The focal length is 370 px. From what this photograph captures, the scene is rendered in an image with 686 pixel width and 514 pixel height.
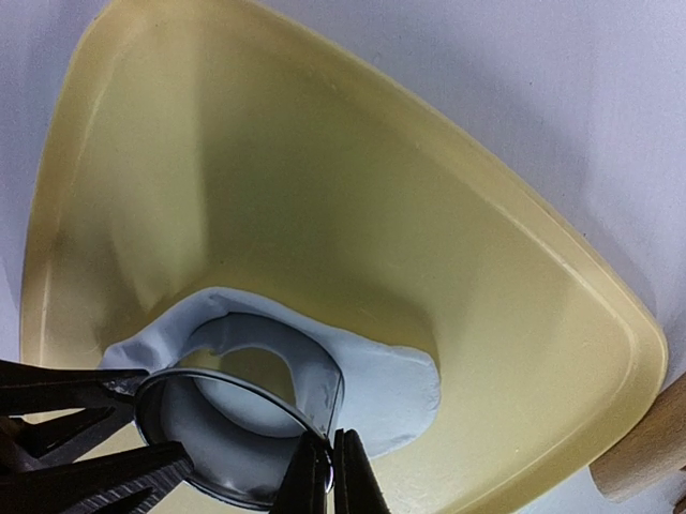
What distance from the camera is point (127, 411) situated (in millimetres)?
111

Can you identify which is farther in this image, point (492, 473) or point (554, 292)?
point (492, 473)

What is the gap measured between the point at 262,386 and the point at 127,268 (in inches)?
2.65

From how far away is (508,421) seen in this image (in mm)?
113

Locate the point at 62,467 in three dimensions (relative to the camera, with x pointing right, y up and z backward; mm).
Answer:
(-70, -54, -67)

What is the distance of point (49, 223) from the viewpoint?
0.112m

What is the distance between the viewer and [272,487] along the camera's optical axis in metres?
0.105

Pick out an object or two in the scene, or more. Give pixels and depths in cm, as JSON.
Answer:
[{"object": "flat white dough sheet", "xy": [381, 391], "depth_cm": 10.9}]

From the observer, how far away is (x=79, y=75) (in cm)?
8.6

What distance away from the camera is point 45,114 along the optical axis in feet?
0.328

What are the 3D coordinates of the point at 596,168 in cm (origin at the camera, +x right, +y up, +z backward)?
(7.2, 2.4, -8.2)

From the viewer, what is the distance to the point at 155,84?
91 millimetres

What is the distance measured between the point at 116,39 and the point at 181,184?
0.052 meters

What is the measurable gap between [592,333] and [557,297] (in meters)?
0.021

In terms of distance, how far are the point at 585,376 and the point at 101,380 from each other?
16.1cm

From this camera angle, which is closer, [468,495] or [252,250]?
[252,250]

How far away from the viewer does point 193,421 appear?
0.112 m

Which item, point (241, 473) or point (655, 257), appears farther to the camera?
point (241, 473)
